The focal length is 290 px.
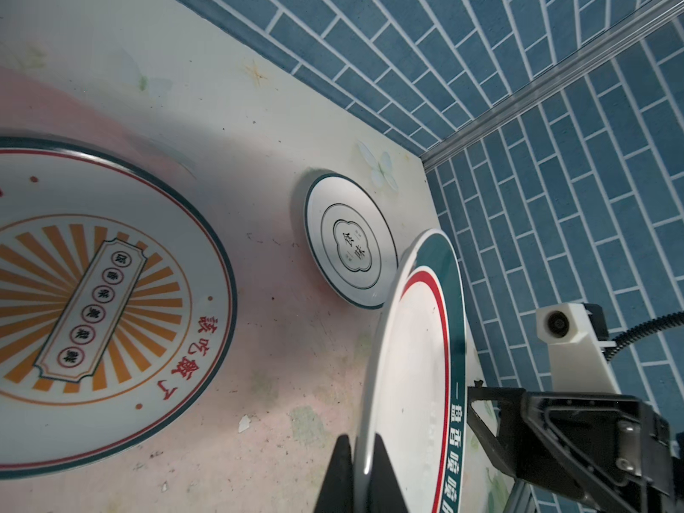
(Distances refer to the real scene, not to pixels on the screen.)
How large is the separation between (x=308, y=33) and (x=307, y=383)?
428mm

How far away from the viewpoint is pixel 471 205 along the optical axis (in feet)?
2.340

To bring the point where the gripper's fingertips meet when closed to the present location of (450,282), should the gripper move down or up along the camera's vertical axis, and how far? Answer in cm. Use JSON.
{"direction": "up", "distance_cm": 4.0}

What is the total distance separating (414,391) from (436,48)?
516 mm

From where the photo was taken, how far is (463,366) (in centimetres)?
20.8

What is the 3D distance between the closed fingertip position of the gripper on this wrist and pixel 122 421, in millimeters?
166

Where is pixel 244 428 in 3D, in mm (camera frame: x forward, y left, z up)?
(229, 79, -132)

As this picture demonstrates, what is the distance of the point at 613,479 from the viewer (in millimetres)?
143

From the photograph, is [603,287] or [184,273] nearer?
[184,273]

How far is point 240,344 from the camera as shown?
0.825 feet

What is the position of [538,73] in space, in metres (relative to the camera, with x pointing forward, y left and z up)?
(0.593, -0.401, 0.345)

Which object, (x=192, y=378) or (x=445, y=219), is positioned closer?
(x=192, y=378)

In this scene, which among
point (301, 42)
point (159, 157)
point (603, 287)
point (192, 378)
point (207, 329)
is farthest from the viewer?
point (603, 287)

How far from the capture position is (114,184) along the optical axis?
0.711 feet

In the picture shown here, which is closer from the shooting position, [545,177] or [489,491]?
[489,491]

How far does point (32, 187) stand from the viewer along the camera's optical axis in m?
0.188

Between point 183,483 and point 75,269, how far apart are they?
149mm

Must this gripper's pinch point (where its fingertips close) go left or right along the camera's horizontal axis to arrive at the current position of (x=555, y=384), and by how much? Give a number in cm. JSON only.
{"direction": "right", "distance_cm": 16.7}

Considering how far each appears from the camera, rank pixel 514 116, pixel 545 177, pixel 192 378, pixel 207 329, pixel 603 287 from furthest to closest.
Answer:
pixel 514 116 → pixel 545 177 → pixel 603 287 → pixel 207 329 → pixel 192 378

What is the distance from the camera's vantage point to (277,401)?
25.6 centimetres

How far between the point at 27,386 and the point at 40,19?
0.244 meters

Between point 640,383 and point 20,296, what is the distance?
81.5 centimetres

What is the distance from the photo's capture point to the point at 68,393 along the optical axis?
0.553ft

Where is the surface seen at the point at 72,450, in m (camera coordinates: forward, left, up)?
(0.156, 0.147, -0.099)

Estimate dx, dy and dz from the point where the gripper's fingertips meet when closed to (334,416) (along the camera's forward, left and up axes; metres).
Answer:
(0.202, 0.012, -0.100)

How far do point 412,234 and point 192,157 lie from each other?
39.8cm

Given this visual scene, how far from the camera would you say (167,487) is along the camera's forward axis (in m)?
0.184
